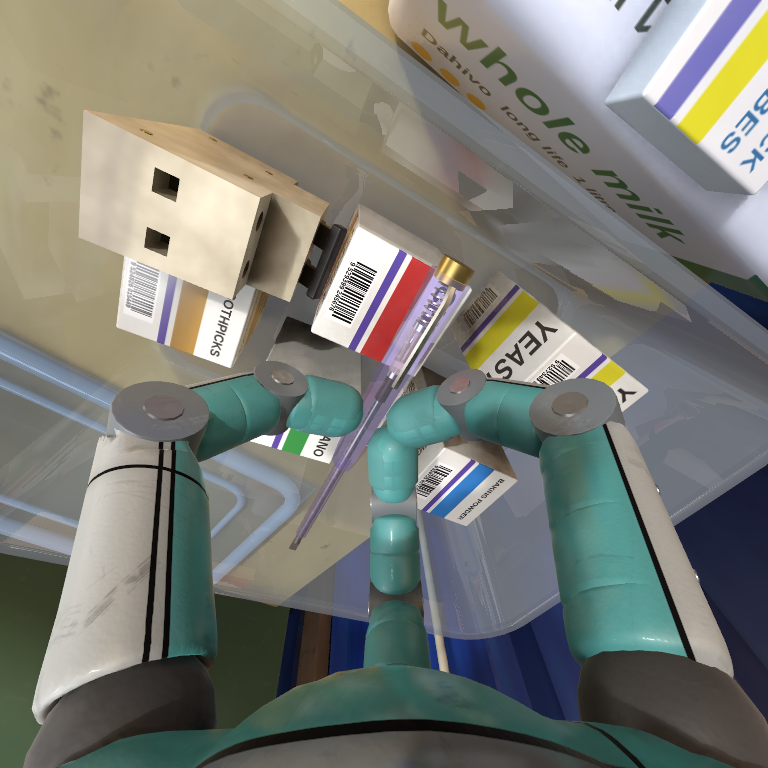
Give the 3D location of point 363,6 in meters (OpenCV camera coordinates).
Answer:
(-0.009, -0.159, 0.147)

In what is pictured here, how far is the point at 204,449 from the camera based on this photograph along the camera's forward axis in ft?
0.258

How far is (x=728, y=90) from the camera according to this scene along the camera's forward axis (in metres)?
0.080

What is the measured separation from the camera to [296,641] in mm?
537

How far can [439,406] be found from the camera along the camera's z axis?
106 mm

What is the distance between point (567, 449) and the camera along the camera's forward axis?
68mm

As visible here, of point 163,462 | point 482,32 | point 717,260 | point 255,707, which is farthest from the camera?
point 255,707

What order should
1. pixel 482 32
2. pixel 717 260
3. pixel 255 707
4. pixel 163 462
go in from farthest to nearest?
pixel 255 707 → pixel 717 260 → pixel 482 32 → pixel 163 462

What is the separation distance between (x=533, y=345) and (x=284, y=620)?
542 millimetres

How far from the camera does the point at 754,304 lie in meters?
0.303

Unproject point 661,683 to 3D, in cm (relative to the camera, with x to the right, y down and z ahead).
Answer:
(3.1, 3.4, 4.0)

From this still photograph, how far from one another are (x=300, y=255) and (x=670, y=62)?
114 millimetres

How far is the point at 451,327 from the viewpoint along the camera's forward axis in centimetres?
22.2

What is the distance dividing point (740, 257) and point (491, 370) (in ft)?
0.307

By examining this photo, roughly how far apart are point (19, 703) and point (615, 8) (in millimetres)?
566

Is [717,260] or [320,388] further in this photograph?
[717,260]

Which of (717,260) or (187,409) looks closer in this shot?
(187,409)

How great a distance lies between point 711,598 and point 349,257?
1.011 ft

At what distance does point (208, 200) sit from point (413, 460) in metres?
0.106

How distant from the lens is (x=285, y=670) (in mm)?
507

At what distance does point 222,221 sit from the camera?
0.366ft

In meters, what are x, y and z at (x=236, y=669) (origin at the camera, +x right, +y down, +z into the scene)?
(-0.179, 0.347, 0.425)

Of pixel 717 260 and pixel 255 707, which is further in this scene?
pixel 255 707
